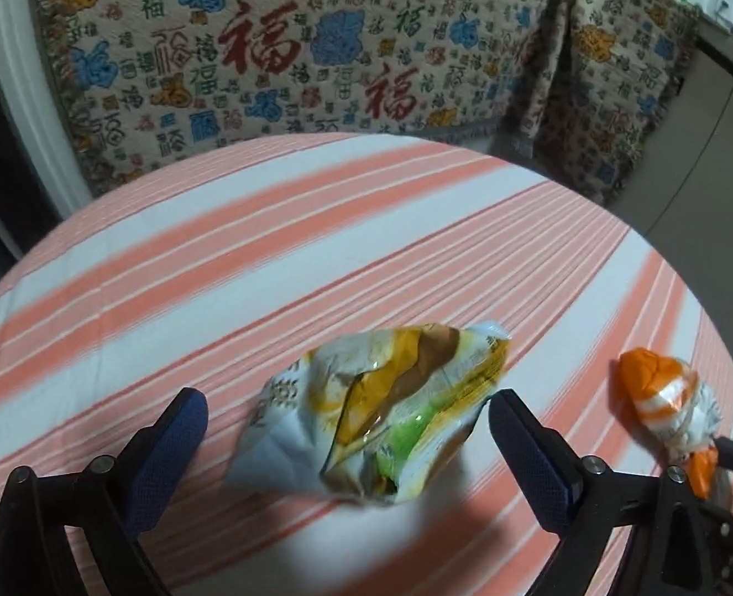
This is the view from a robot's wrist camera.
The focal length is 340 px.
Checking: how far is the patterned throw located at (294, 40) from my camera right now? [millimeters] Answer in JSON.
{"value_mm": 374}
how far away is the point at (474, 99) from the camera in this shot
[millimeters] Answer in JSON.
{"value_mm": 635}
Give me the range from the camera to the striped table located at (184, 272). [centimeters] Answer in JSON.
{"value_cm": 14.9}
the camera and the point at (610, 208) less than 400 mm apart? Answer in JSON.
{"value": false}
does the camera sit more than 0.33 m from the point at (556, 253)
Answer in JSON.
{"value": false}
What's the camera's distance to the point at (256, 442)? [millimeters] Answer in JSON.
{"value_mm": 87}
